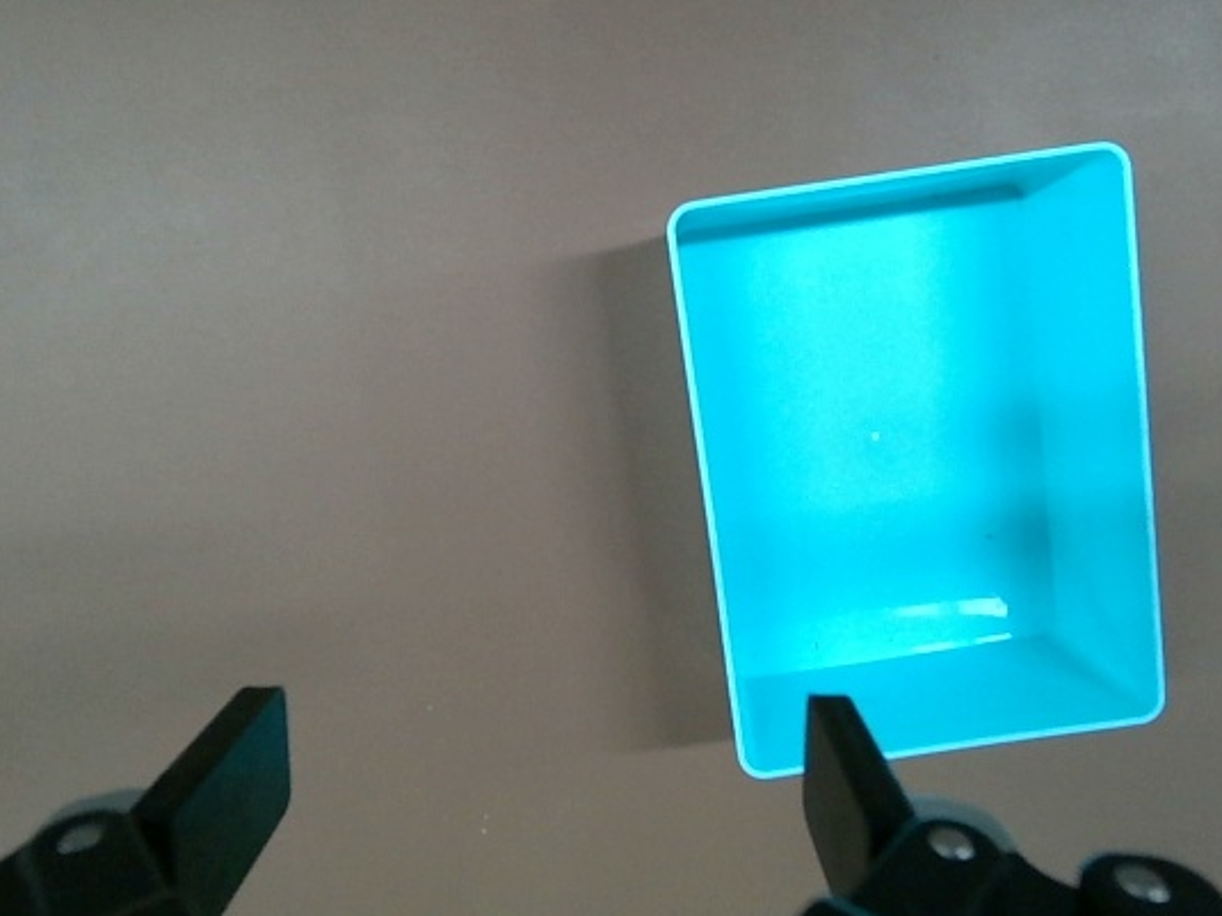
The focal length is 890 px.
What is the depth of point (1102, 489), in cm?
53.2
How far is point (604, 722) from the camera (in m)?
0.601
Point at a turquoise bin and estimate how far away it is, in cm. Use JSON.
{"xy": [914, 362], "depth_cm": 57.5}
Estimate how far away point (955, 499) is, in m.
0.585
